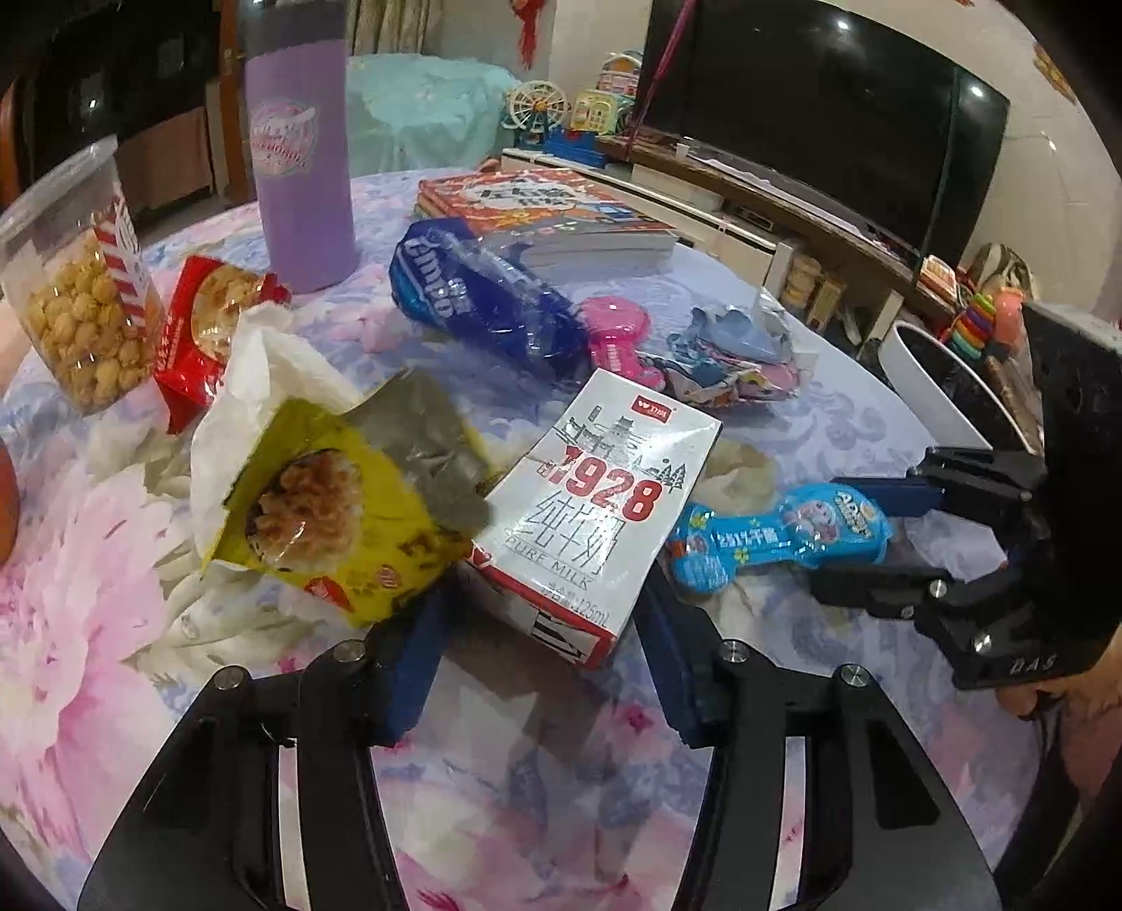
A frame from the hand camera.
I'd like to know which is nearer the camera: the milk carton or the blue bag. the milk carton
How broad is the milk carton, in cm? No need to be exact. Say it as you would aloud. four centimetres
